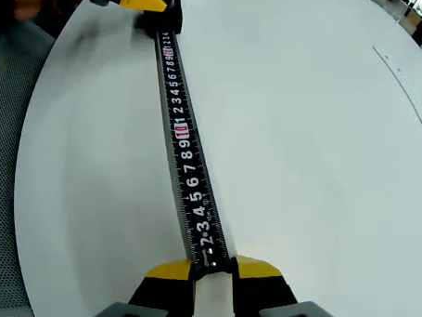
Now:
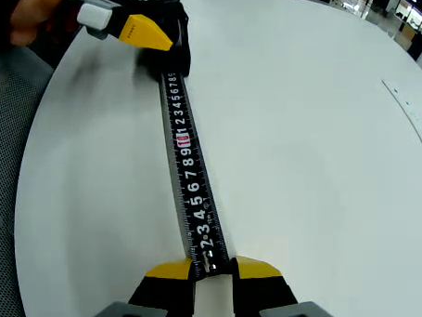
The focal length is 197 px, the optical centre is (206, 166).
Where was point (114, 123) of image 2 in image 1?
[112, 74]
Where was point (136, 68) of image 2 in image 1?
[134, 30]
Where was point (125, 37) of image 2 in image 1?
[125, 3]
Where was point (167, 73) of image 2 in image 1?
[161, 32]
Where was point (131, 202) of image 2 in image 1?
[123, 138]
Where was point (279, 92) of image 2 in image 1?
[267, 50]
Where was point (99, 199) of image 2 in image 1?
[94, 138]
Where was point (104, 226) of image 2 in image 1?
[96, 161]
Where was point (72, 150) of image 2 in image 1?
[73, 100]
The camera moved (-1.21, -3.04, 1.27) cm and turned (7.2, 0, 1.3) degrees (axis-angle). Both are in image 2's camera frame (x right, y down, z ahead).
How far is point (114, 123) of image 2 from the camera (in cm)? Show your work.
Same point in image 1: (112, 74)
Lens distortion: too large to triangulate
Estimated depth ≈ 17.7 cm
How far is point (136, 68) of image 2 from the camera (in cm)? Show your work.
Same point in image 1: (134, 30)
Lens distortion: too large to triangulate
Estimated depth ≈ 21.6 cm
